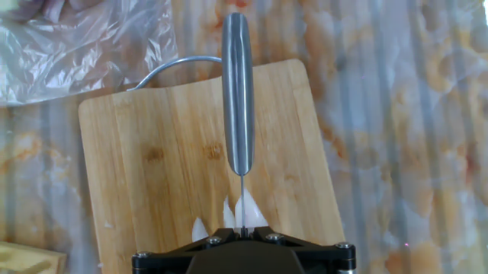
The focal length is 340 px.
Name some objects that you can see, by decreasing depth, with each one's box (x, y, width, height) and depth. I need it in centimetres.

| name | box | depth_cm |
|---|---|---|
| clear plastic bag | [0, 0, 178, 106] | 36.8 |
| wooden cutting board | [79, 60, 265, 213] | 34.6 |
| white garlic piece | [192, 218, 17, 24] | 33.2 |

